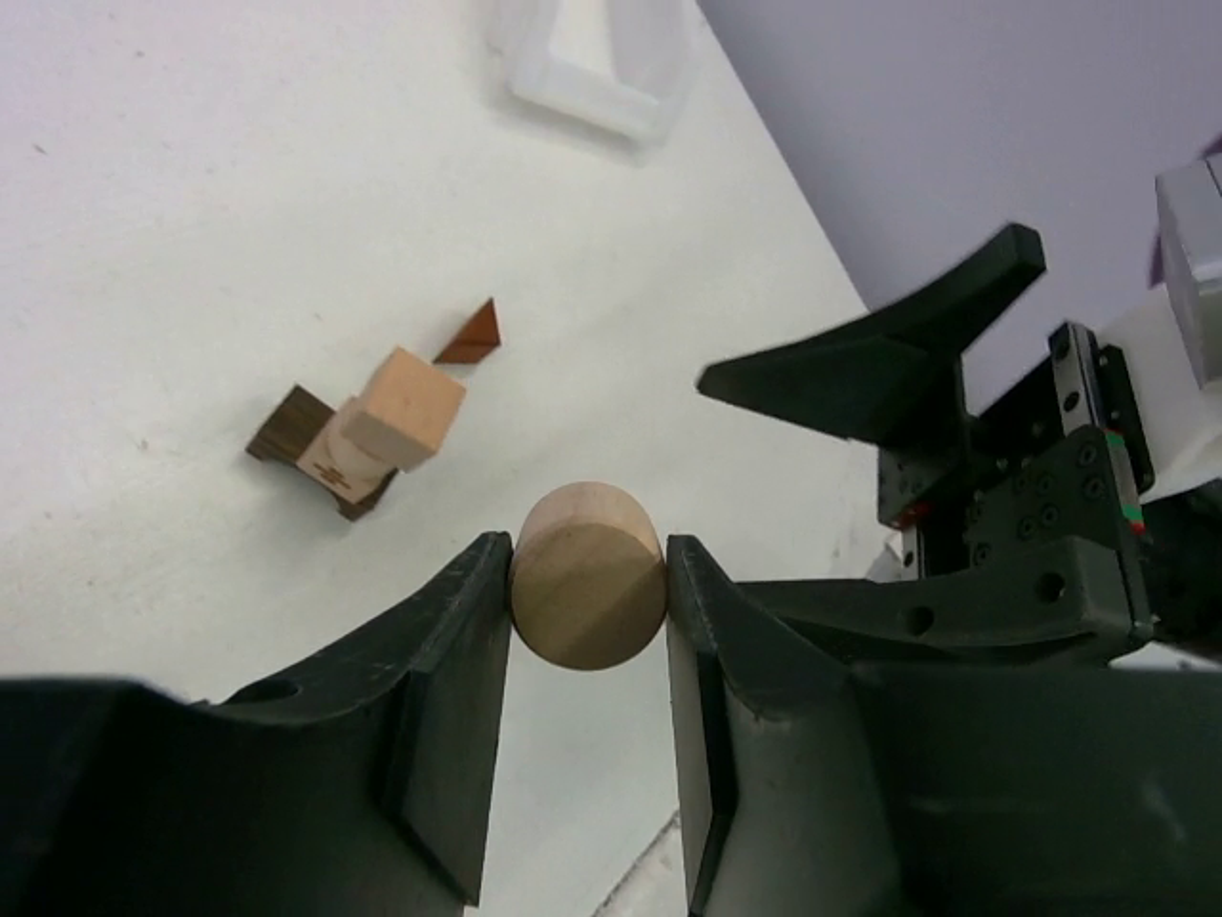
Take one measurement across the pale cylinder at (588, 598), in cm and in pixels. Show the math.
Physical size ≈ 3.6 cm
Edges: (588, 482), (588, 669)
Apparent size = 669 − 482 = 187 px
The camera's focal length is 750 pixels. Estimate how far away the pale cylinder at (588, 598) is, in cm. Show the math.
Depth = focal length × physical size / apparent size = 750 × 3.6 / 187 = 14.4 cm
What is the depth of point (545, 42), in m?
0.45
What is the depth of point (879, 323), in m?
0.27
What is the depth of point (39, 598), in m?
0.28
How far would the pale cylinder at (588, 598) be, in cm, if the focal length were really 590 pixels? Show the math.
Depth = focal length × physical size / apparent size = 590 × 3.6 / 187 = 11.4 cm
